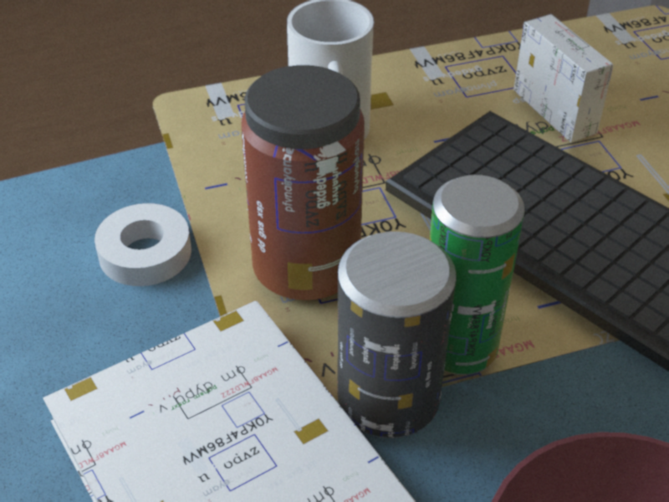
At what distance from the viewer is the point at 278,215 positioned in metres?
0.64

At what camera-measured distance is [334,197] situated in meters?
0.63

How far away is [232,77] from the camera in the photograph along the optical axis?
2446mm

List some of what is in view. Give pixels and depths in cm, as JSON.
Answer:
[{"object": "box", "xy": [562, 77], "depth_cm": 80.6}]

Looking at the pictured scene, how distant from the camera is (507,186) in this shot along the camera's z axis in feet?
1.91

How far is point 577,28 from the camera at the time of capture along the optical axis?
951mm

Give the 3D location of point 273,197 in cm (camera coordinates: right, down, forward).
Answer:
(-3.9, -3.4, 62.9)

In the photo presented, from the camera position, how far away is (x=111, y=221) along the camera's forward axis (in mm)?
730

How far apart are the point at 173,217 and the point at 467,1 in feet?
7.01

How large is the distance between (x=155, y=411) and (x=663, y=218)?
40.1 cm

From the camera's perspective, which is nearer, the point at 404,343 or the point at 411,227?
the point at 404,343

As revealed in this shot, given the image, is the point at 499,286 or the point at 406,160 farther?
the point at 406,160

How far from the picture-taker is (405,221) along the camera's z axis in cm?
75.6

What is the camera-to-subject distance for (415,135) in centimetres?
83.2

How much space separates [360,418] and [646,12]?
1.900 feet

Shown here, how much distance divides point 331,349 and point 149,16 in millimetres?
2158

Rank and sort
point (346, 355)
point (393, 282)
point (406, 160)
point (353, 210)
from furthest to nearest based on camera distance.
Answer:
1. point (406, 160)
2. point (353, 210)
3. point (346, 355)
4. point (393, 282)

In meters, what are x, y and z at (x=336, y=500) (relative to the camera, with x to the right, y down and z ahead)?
(0.001, 0.141, 0.555)
